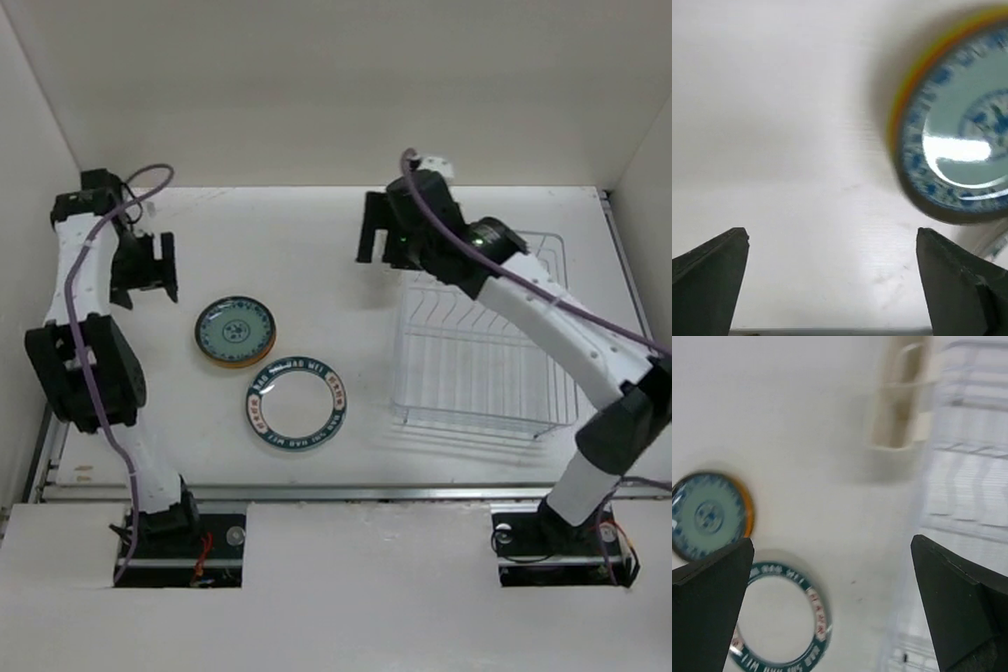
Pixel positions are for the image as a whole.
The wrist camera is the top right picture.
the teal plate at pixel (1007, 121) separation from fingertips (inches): 6.4
